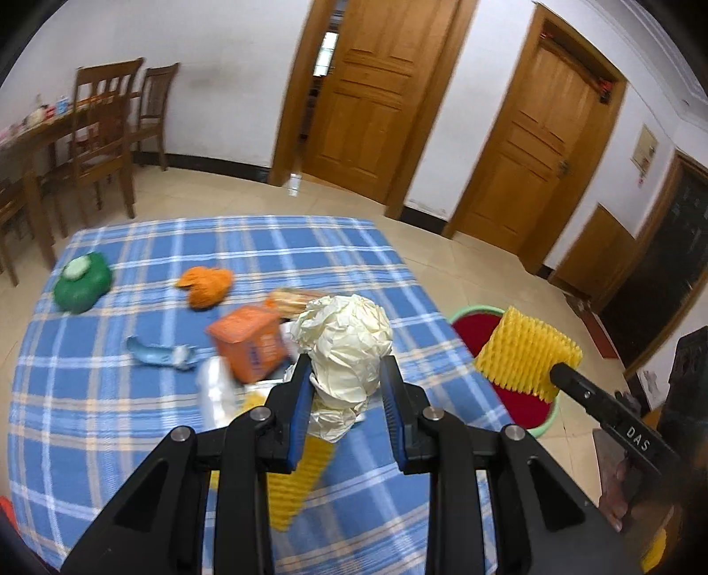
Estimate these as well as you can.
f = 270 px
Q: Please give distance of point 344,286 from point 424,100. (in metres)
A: ~1.775 m
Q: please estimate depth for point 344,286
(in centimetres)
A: ~34.9 cm
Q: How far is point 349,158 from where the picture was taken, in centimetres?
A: ~193.6 cm
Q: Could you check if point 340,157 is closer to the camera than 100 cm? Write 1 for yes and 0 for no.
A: 0
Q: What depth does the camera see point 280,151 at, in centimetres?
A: ~166.7 cm
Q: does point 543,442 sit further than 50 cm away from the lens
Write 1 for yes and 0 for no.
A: 1
